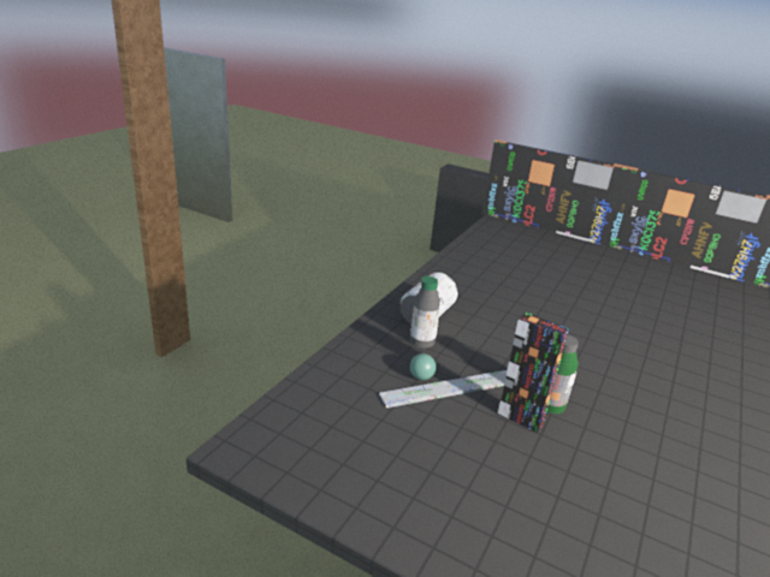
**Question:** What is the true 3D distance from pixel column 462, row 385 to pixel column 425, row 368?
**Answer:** 2.8 in

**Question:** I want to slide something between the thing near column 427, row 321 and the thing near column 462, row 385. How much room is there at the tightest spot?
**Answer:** 4.1 in

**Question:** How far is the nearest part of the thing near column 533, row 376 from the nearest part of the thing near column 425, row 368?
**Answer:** 4.8 in

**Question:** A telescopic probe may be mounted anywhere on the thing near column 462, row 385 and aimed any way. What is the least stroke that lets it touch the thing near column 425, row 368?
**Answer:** 0.4 in

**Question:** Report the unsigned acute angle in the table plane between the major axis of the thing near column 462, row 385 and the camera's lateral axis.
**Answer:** 21°

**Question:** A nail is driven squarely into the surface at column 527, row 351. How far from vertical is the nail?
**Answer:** 90°

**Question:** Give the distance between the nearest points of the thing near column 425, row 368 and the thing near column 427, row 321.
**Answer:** 2.7 in

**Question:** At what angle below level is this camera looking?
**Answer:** 28°

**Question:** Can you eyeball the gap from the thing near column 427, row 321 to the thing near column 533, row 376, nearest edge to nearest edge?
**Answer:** 7.5 in

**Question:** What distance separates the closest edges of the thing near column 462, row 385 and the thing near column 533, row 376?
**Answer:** 1.9 in

